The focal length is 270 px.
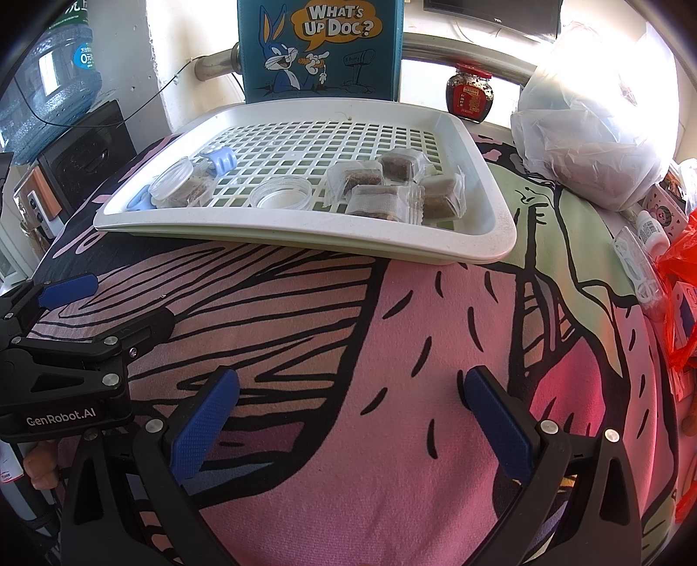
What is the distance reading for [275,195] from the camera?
173mm

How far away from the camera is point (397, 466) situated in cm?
8.8

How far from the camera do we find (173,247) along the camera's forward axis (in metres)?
0.164

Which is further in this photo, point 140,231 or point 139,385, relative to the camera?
point 140,231

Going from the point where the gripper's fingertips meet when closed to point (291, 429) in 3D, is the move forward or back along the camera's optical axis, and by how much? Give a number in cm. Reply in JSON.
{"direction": "back", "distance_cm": 3.0}

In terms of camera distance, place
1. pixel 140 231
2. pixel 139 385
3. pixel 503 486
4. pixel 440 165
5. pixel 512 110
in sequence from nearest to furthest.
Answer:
1. pixel 503 486
2. pixel 139 385
3. pixel 140 231
4. pixel 440 165
5. pixel 512 110

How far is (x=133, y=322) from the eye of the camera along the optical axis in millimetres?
96

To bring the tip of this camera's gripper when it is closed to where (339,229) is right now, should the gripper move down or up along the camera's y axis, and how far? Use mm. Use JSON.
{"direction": "up", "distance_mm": 64}

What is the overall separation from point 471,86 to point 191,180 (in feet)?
1.388

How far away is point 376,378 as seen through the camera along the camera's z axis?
0.370 ft

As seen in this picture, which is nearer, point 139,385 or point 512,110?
point 139,385

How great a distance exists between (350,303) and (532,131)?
305mm

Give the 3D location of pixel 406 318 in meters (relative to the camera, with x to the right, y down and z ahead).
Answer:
(0.028, 0.013, 0.131)

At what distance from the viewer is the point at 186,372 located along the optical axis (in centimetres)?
11.1

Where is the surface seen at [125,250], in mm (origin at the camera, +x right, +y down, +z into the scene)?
(-190, -35, 166)

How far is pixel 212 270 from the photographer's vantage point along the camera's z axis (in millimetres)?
151

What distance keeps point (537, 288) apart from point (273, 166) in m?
0.221

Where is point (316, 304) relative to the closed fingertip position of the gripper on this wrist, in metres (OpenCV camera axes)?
(-0.018, -0.030, 0.006)

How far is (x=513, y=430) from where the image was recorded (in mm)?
63

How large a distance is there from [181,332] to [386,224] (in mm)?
121

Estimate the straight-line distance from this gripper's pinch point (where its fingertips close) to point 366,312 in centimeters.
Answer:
2.8

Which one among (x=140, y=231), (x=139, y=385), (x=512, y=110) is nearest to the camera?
(x=139, y=385)

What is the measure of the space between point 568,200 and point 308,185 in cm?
26.7

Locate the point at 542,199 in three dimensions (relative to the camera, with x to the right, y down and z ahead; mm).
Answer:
(187, -91, 201)

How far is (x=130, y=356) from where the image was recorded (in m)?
0.086

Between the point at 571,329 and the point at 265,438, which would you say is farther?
the point at 571,329

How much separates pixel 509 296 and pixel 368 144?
7.38 inches
